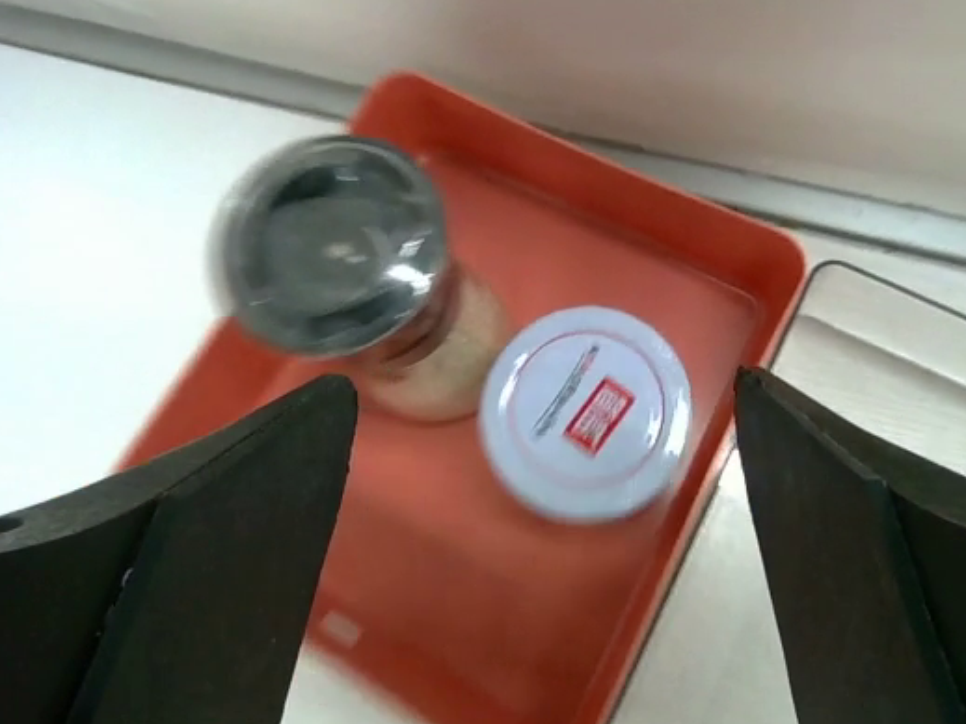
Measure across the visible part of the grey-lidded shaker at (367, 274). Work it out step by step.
Real size ≈ 5.5 cm
Endpoints: (323, 356), (424, 169)
Size in pixels = √((424 − 323)² + (356 − 169)²) = 213 px
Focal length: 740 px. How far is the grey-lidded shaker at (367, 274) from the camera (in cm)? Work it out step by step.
Distance from the camera = focal length × real size / size in pixels = 740 × 5.5 / 213 = 19.1 cm
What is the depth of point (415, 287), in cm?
18.7
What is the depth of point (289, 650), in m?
0.114
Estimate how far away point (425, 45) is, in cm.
32.1
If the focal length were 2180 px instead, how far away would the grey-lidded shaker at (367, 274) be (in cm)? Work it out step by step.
Distance from the camera = focal length × real size / size in pixels = 2180 × 5.5 / 213 = 56.3 cm
